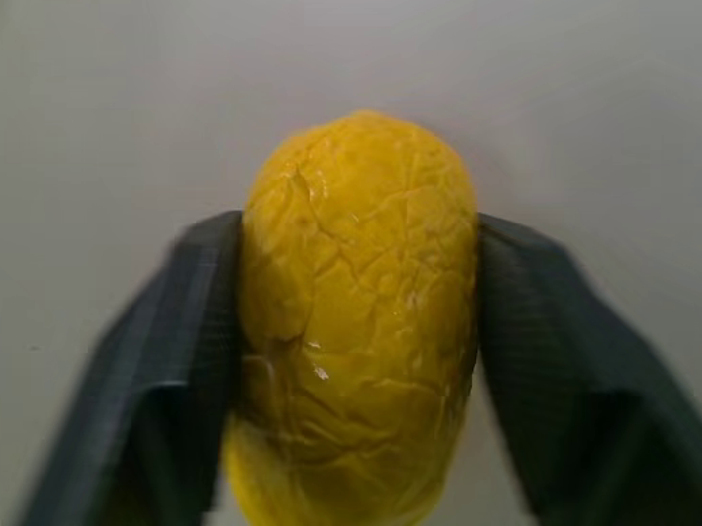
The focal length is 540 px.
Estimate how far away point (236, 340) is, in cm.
7.8
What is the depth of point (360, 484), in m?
0.070
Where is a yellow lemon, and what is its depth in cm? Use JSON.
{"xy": [356, 310], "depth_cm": 7.2}
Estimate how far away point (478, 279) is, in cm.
8.3
